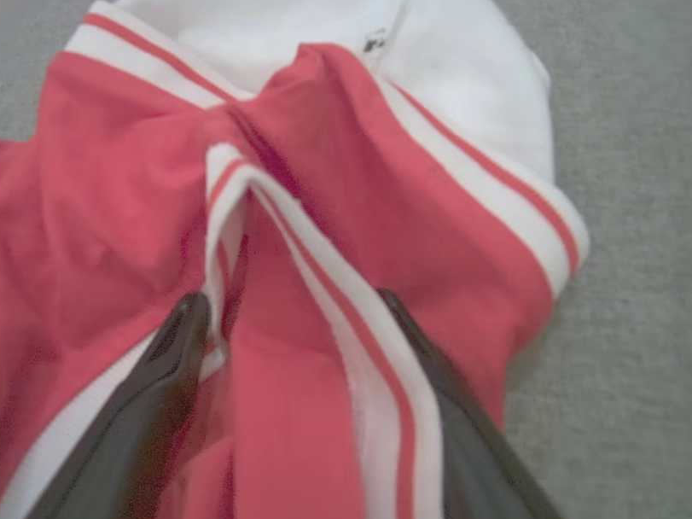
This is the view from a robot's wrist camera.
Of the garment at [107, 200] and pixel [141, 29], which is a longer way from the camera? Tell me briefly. Pixel [141, 29] is deeper.
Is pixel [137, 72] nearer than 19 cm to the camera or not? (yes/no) Yes.
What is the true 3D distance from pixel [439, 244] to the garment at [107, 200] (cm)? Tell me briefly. It's about 7.4 cm.
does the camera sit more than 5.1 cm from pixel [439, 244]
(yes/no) Yes.
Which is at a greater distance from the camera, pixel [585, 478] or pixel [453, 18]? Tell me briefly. That's pixel [453, 18].
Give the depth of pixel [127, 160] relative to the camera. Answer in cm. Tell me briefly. It's roughly 9.4 cm from the lens.
